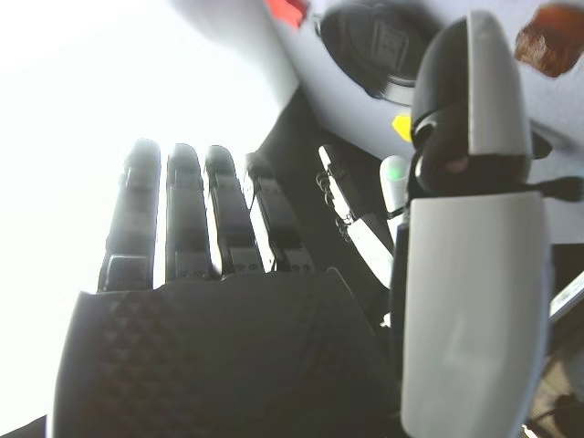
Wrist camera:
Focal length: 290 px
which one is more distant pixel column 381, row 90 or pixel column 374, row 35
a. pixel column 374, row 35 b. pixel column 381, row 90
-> b
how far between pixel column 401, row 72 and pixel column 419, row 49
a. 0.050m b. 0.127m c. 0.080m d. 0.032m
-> a
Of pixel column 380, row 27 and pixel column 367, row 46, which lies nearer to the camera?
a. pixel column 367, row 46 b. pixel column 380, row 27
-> b
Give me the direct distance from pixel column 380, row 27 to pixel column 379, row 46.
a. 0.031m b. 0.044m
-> a
